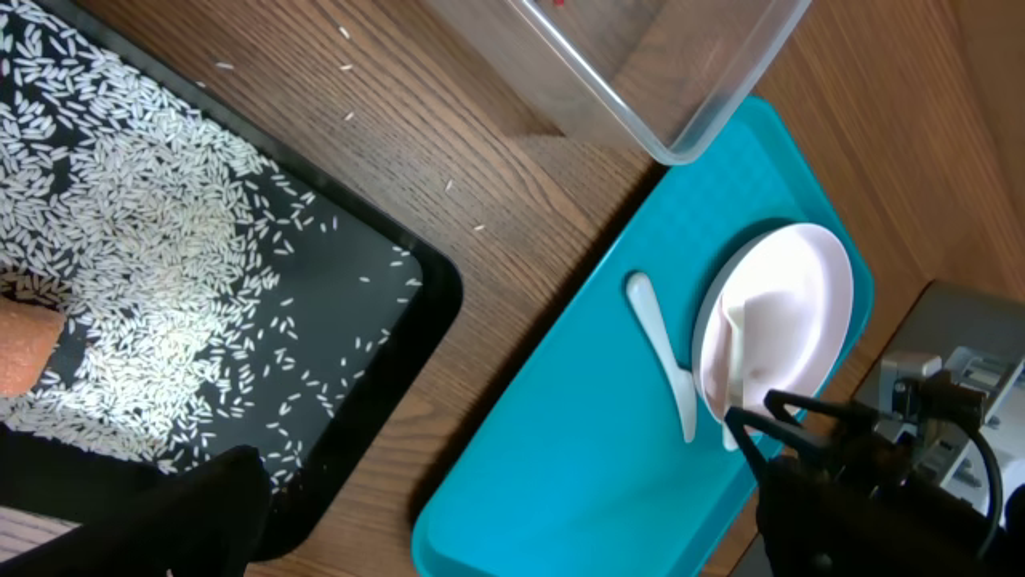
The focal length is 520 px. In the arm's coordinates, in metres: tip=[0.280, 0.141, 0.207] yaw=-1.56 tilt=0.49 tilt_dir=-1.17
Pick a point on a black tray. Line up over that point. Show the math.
Black tray: at (69, 483)
Going straight down, the gripper lands at: (336, 255)
Offset right in the image ≈ -0.127 m
Offset up in the image ≈ -0.092 m
Image right, in the arm's axes = (cos(yaw), sin(yaw)) = (cos(-1.56), sin(-1.56)) = (0.011, -1.000)
Image up, in the arm's axes = (-sin(yaw), cos(yaw)) = (1.000, 0.011)
Move = offset right * image right + offset up * image up = -0.127 * (0.011, -1.000) + (-0.092) * (1.000, 0.011) = (-0.093, 0.126) m
Target = tip + move = (0.280, 0.141) + (-0.093, 0.126) = (0.187, 0.267) m
Distance to move = sqrt((-0.093)^2 + 0.126^2) = 0.157 m
Lined up before moving (within 0.02 m)? 0.157 >= 0.02, so no
